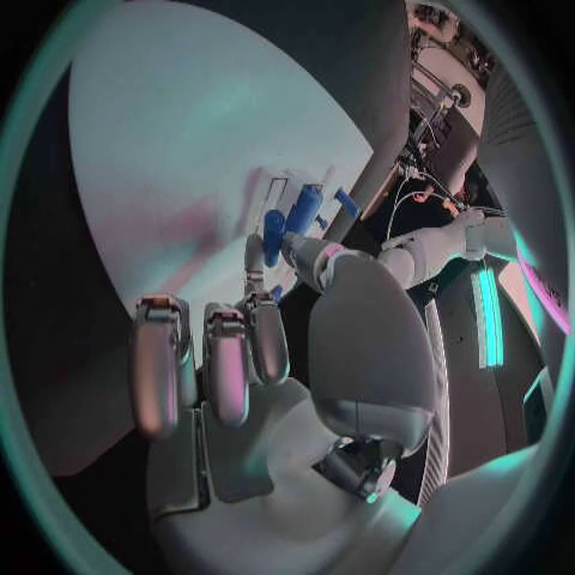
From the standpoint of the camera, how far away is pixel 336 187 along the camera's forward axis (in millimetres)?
233

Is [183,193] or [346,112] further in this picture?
[346,112]

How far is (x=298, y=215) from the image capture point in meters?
0.148

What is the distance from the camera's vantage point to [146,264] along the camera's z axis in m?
0.082

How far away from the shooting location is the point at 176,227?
8.7cm

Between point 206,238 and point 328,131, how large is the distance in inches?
5.55

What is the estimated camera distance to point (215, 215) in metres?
0.106

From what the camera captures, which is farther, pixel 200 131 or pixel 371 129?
pixel 371 129

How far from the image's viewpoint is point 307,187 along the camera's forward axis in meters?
0.136

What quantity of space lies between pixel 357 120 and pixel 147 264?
24.2 cm

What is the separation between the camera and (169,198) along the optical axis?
7.2 centimetres

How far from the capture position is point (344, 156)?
0.184 m

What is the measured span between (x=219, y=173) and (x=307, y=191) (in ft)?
0.258

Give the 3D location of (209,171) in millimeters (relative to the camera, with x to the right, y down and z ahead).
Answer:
(-44, -54, 81)

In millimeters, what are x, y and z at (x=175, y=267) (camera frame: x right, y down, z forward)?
(-81, -12, 106)

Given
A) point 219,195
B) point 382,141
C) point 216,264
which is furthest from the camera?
point 382,141

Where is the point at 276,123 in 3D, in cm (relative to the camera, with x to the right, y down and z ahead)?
(-0.5, -8.9, 8.9)

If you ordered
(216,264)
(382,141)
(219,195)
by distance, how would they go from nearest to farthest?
(219,195) < (216,264) < (382,141)

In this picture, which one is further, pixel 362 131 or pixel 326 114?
pixel 362 131

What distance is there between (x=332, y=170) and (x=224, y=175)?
0.155 meters

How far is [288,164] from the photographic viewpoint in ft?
0.413

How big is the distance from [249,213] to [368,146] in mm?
240

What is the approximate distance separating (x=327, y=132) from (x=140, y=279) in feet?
0.618
